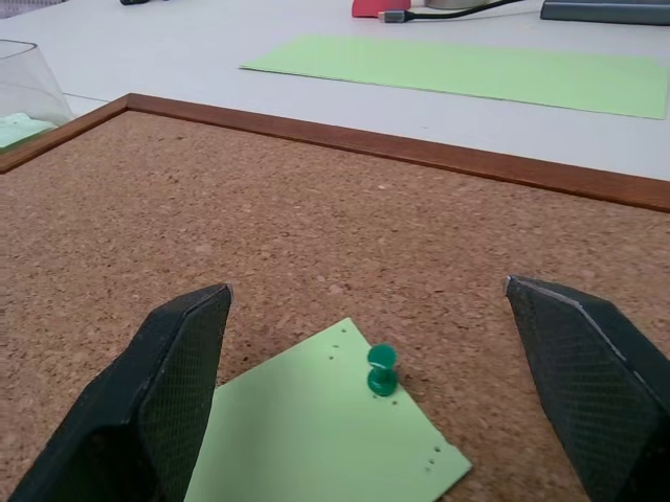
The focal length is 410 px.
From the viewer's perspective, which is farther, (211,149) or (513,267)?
(211,149)

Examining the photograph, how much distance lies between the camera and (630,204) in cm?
14.8

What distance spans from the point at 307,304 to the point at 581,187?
0.378 ft

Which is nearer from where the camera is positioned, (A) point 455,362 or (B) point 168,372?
(B) point 168,372

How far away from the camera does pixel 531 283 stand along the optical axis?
3.66 inches

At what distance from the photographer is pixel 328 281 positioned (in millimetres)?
132

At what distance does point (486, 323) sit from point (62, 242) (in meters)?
0.16

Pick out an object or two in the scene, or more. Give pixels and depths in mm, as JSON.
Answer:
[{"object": "green pushpin", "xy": [382, 368], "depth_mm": 97}, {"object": "green note", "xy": [315, 429], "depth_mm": 96}]

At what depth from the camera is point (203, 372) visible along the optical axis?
8.0 centimetres

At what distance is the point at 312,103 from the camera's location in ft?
0.87

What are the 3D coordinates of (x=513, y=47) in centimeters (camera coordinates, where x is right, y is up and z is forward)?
(14.3, 15.7, 31.0)

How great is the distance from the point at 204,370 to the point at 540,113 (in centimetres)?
22.8

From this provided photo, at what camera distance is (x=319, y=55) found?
13.15 inches

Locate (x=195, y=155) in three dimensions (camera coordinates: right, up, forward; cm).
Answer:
(-6.7, 4.9, 20.5)

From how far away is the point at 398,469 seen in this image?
0.290 ft

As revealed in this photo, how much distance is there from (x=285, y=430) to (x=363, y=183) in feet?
0.35

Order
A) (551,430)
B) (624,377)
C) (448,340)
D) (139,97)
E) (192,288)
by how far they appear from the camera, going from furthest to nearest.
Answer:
(139,97), (192,288), (448,340), (551,430), (624,377)

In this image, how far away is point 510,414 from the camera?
0.312 ft
